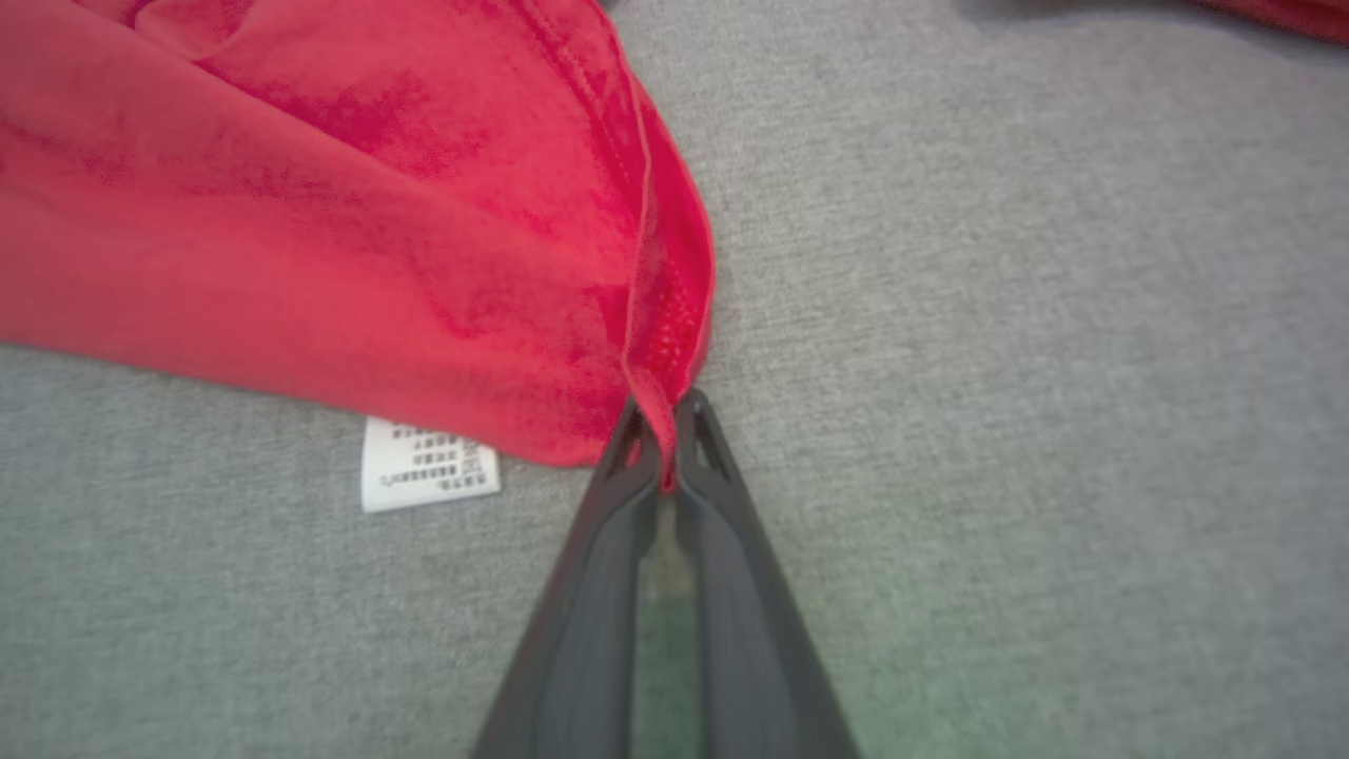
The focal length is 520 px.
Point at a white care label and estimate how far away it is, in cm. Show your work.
Pixel: (431, 478)
Edge pixels: (360, 465), (499, 465)
Span in pixels = 499 - 360 = 139 px
Real span ≈ 2.7 cm
Depth = focal length * real span / span in pixels = 520 * 2.7 / 139 = 10.1 cm
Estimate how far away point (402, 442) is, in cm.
9.8
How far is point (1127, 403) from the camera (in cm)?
9.0
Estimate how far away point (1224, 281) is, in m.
0.096
